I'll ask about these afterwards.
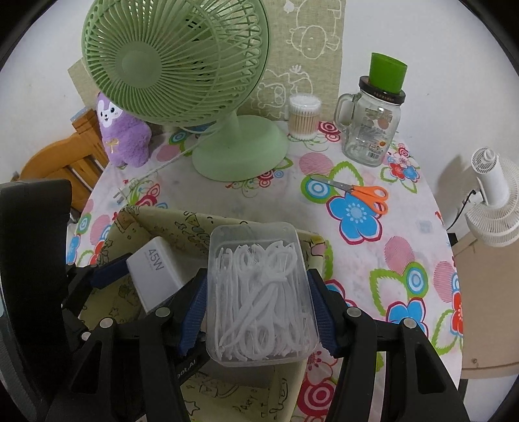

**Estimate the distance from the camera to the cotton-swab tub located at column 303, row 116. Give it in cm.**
29.8 cm.

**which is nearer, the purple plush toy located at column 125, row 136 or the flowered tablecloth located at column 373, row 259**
The flowered tablecloth, it seems.

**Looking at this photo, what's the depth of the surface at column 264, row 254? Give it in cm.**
12.0 cm or so.

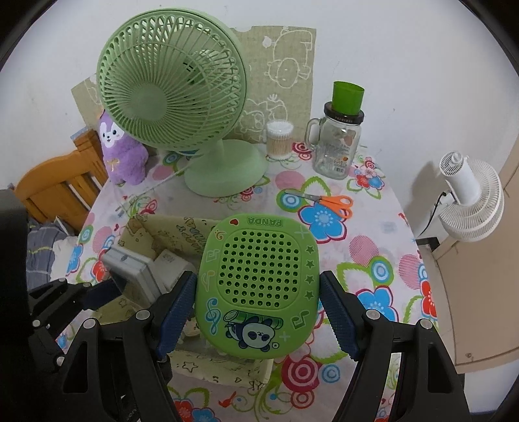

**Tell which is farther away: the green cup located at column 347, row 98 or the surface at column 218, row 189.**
The surface at column 218, row 189, by depth.

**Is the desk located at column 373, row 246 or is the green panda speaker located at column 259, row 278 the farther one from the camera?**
The desk is farther.

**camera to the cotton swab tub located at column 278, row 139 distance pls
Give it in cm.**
37.4 cm or so.

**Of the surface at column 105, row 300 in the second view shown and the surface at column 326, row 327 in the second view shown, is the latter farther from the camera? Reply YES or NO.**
YES

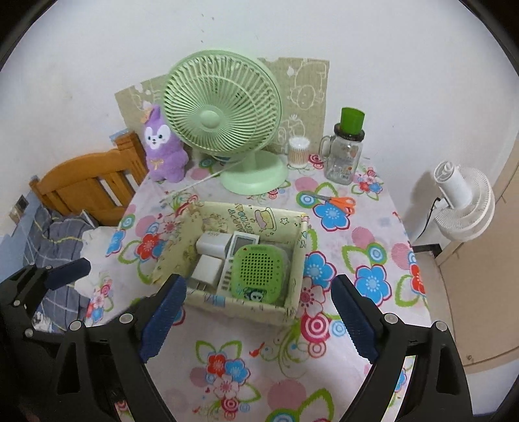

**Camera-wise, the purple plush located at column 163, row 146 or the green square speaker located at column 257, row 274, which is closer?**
the green square speaker

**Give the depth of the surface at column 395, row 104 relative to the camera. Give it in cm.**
It's roughly 39.8 cm from the lens.

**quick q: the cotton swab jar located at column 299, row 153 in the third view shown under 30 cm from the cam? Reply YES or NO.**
NO

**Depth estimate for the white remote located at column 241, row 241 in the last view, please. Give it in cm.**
That's 33.0 cm.

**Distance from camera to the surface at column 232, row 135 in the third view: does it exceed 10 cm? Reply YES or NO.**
YES

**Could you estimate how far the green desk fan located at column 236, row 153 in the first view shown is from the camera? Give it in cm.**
Its depth is about 30.8 cm.

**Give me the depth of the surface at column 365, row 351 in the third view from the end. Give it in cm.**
Depth: 5.2 cm.

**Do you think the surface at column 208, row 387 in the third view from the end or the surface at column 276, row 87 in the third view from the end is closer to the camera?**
Pretty sure it's the surface at column 208, row 387 in the third view from the end.

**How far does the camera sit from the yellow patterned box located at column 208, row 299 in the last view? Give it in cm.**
22.2 cm.

